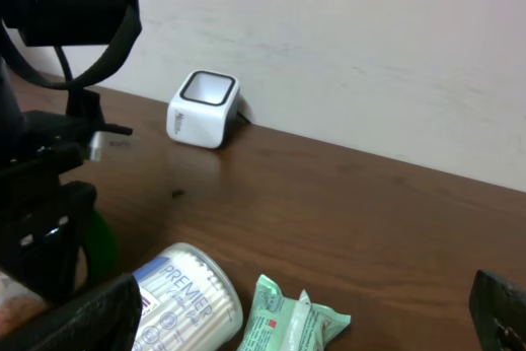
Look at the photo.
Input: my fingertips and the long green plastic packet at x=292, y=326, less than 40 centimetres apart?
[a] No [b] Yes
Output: b
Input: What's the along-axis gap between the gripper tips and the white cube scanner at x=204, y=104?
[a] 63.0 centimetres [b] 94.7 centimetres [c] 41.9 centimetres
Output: c
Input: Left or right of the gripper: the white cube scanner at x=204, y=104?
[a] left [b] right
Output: a
